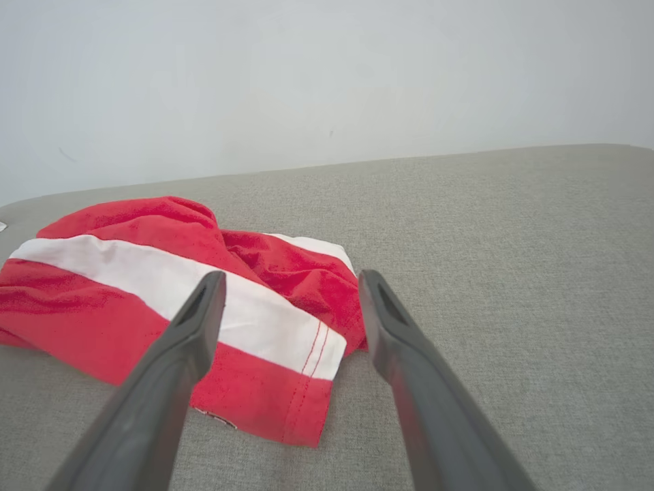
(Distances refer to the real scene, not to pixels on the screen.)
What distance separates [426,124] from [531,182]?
0.865 ft

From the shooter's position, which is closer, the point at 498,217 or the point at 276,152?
the point at 498,217

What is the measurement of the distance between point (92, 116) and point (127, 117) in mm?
74

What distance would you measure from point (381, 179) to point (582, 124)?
1.315 ft

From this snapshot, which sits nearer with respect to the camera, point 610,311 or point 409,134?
point 610,311

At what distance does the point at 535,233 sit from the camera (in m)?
0.28

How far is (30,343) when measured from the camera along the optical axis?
0.22 m

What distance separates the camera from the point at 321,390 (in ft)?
0.60

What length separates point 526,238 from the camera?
27.9cm

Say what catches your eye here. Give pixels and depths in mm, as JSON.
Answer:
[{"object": "garment", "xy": [139, 286], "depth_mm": 226}]

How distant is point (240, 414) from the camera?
17.7 cm

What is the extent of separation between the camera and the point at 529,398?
0.608 feet

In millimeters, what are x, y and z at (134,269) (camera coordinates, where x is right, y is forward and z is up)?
(-138, 229, -17)

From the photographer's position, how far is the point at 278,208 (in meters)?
0.35

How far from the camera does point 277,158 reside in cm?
62.9

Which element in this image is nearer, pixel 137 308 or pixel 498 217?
pixel 137 308

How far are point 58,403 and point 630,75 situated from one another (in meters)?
0.78

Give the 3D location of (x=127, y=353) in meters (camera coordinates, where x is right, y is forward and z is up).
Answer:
(-0.131, 0.209, -0.071)
